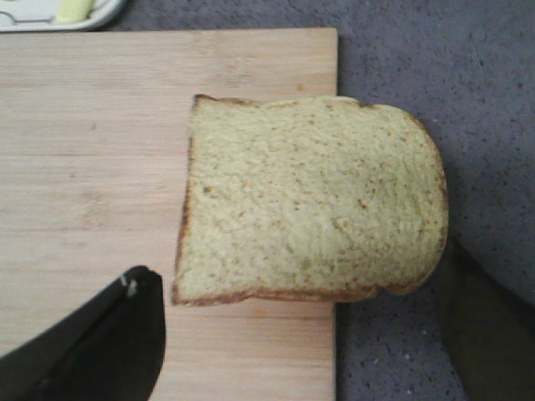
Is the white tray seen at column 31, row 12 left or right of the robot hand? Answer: left
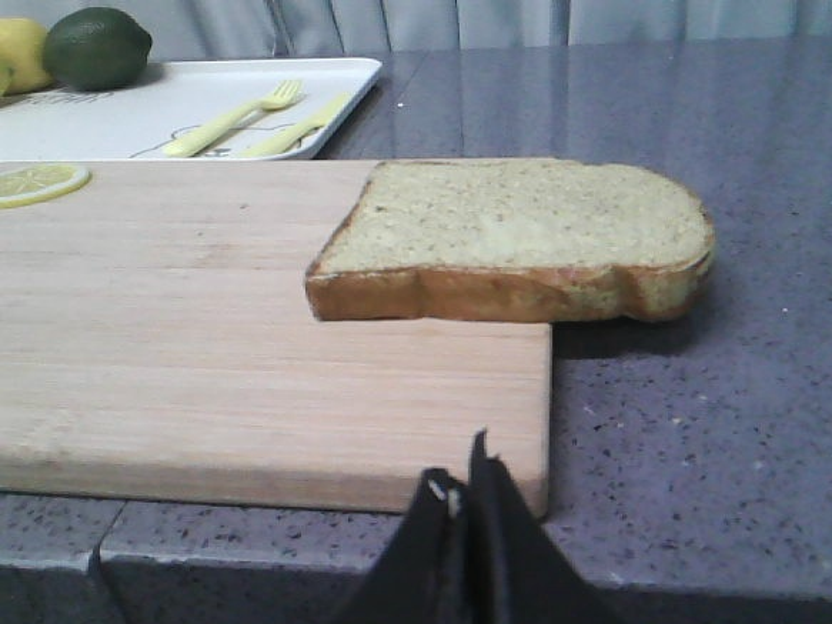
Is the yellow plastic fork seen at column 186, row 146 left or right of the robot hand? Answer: left
